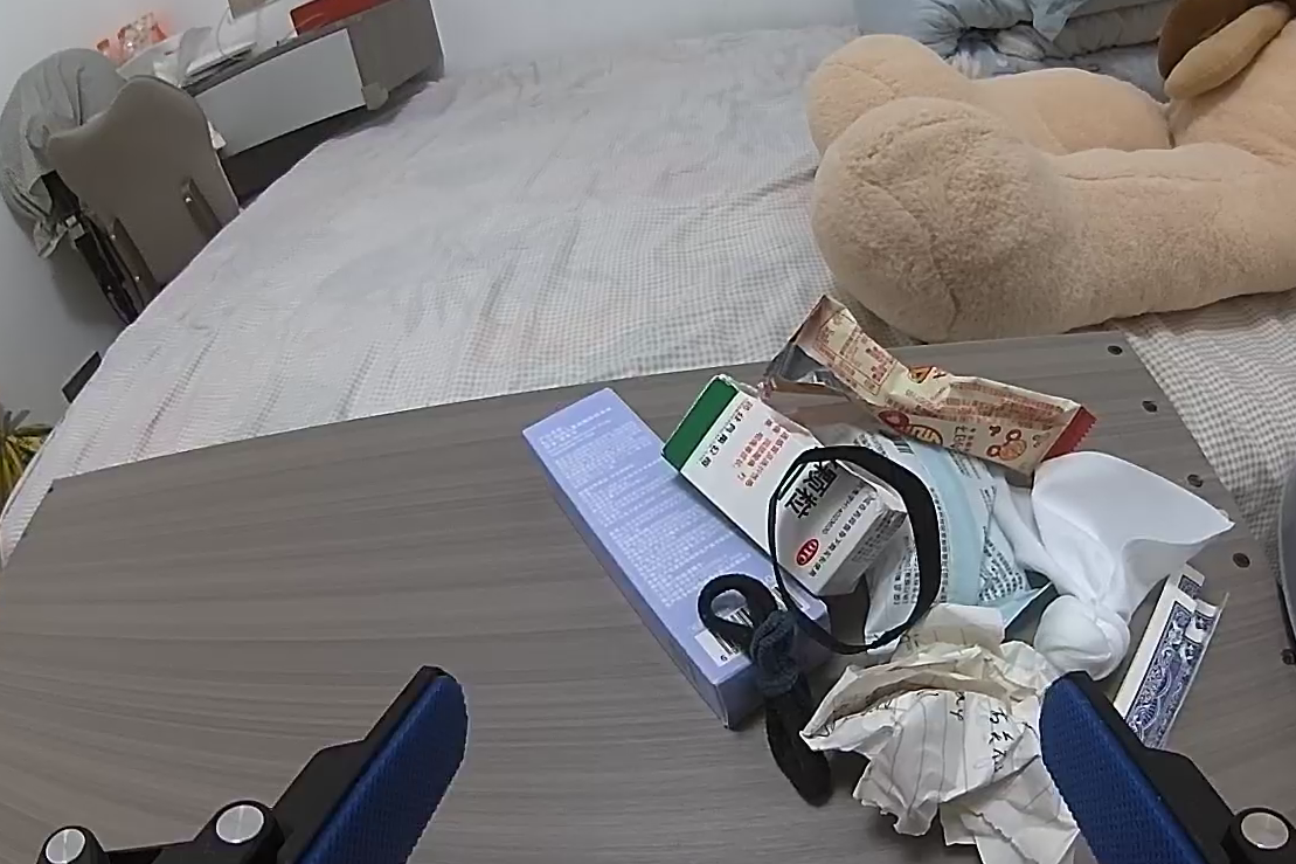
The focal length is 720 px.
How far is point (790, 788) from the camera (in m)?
0.211
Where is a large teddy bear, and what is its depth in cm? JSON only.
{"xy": [1107, 211], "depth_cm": 46.4}
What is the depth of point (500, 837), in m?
0.202
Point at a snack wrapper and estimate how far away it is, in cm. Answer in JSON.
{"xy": [1010, 427], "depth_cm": 25.9}
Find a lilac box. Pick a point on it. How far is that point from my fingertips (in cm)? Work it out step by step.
Where the fingertips would meet: at (754, 662), depth ≈ 13.1 cm
Lilac box: at (659, 538), depth ≈ 24.6 cm
Ahead = object depth - fingertip depth = 24.6 - 13.1 = 11.5 cm
Right of the fingertips ≈ -3.3 cm
Down from the fingertips ≈ -1.3 cm
Straight-line distance = sqrt(ahead^2 + right^2 + down^2) = sqrt(11.5^2 + (-3.3)^2 + (-1.3)^2) = 12.0 cm
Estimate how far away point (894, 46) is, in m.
0.635
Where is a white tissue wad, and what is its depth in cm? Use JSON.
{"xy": [944, 723], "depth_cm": 16.5}
